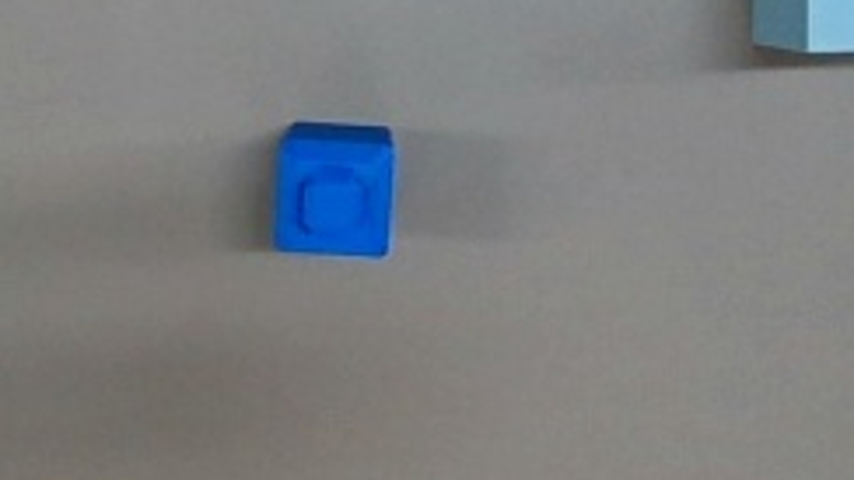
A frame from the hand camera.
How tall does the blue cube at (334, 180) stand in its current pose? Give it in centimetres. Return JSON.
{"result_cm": 8.2}
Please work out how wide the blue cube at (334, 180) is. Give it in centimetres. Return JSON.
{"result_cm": 4.5}
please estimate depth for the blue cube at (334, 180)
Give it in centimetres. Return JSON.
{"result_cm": 52.7}
